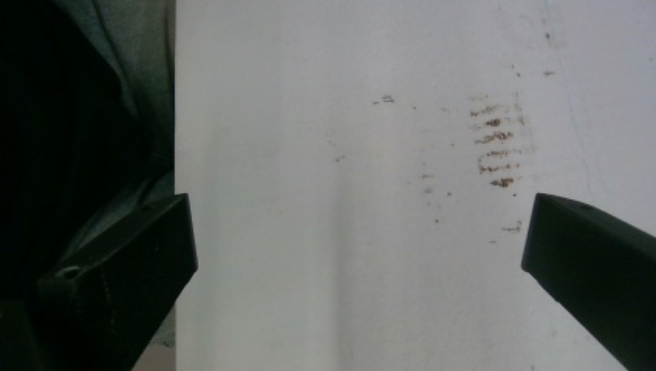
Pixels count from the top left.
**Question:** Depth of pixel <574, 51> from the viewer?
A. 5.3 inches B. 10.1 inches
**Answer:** B

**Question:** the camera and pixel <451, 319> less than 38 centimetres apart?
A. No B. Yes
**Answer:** B

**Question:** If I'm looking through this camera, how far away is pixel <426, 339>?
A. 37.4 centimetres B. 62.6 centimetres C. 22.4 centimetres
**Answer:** C

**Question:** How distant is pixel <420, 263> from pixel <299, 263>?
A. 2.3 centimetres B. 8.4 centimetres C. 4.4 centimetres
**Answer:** B

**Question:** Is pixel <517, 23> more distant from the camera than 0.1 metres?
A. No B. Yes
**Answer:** B

